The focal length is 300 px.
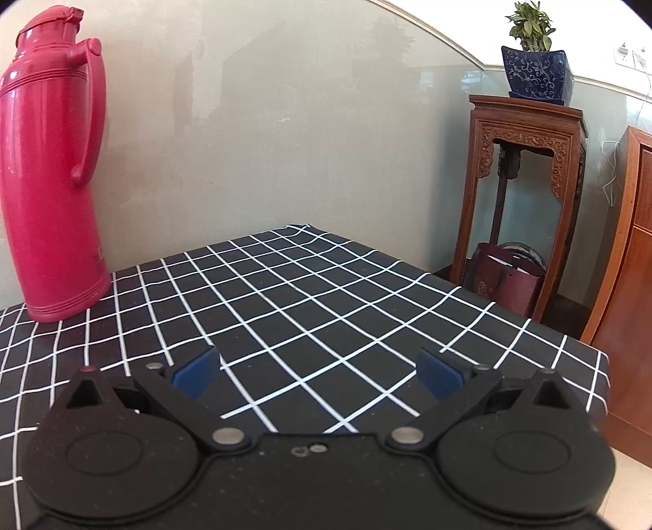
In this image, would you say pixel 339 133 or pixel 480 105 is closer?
pixel 339 133

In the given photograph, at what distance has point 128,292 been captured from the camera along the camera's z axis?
32.0 centimetres

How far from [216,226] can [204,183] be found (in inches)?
2.93

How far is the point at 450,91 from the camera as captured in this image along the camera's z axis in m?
0.75

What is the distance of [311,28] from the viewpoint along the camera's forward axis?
17.25 inches

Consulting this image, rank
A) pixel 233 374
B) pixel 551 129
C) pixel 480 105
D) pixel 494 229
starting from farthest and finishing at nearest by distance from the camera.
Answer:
pixel 494 229, pixel 480 105, pixel 551 129, pixel 233 374

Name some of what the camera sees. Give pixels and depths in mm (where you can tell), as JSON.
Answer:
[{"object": "potted plant", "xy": [536, 61], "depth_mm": 466}, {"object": "wooden stand", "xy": [569, 205], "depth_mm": 512}, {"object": "thermos", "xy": [49, 179]}]

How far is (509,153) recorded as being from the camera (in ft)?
2.61

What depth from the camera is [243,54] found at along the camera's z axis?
39.2 centimetres

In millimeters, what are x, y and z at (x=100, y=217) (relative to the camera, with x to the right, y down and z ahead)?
(-319, -88, 352)

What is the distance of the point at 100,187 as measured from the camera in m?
0.34

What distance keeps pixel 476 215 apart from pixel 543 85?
61.3cm

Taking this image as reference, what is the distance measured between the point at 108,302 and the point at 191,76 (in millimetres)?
348

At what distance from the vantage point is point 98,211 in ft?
1.14

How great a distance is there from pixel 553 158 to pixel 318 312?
0.67 m

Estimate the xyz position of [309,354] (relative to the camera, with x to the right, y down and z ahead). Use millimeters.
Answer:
(-8, 61, 237)

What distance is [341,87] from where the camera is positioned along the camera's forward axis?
53.0 centimetres

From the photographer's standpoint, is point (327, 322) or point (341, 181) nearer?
point (327, 322)
